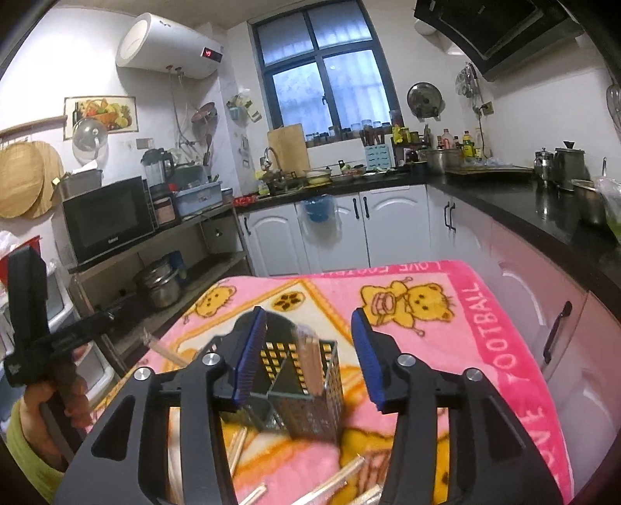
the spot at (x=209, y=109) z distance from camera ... 1.5 m
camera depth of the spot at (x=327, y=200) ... 1.4 m
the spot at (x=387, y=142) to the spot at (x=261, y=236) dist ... 1.2 m
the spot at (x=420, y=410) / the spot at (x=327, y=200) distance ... 1.4 m
